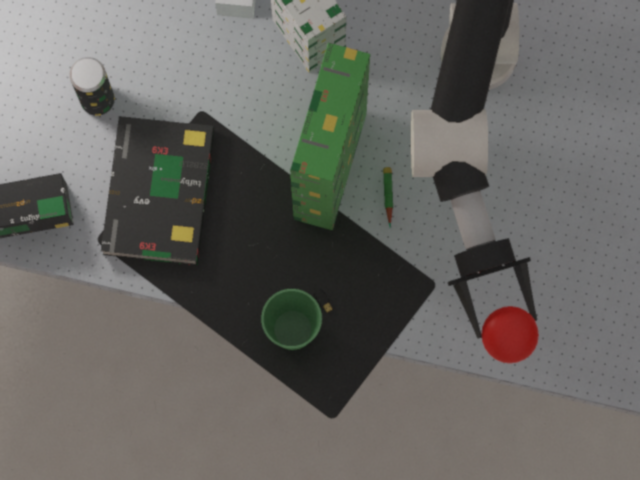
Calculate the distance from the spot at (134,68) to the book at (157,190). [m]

0.20

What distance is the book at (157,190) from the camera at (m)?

3.00

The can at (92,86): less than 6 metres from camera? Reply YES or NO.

YES

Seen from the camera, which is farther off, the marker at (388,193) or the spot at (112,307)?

spot at (112,307)

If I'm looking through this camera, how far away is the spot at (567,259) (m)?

3.00

